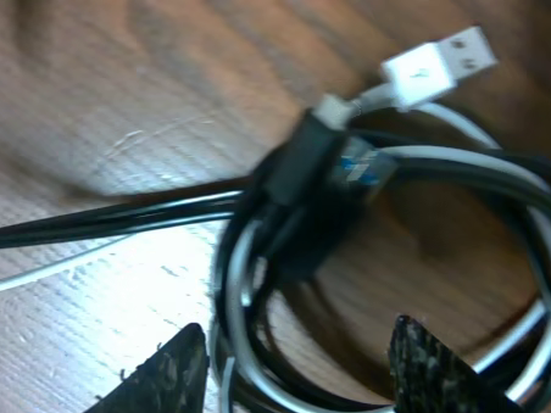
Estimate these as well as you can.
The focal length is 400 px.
The distance separating the white plug seen at (423,72) from the fingertips is 8.0 centimeters.
